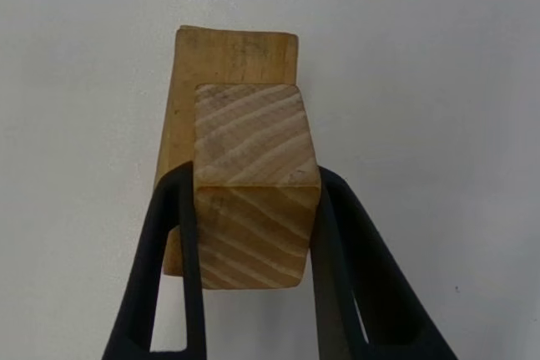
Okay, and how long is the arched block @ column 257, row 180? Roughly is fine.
0.05m.
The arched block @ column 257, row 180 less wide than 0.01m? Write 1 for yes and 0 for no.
0
